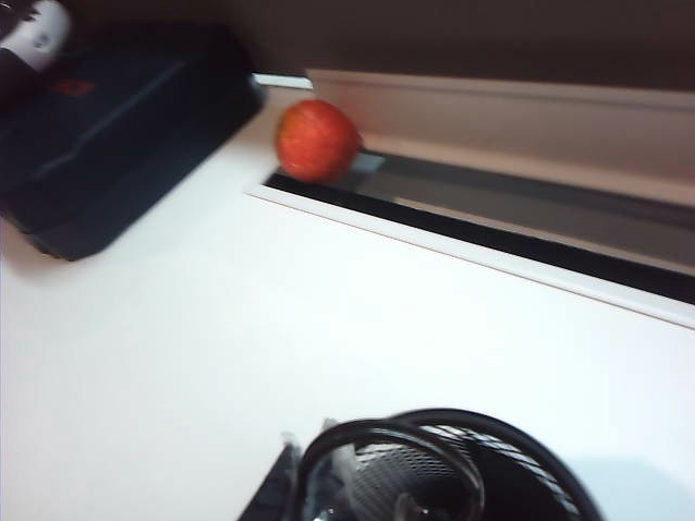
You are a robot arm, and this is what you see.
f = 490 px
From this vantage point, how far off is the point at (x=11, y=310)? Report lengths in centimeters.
46.4 centimeters
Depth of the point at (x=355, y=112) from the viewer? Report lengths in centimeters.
44.8 centimeters
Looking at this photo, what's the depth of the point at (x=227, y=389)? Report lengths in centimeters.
31.8 centimeters
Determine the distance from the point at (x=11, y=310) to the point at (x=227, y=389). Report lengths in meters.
0.278 meters
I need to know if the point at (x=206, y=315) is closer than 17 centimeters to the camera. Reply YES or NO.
NO
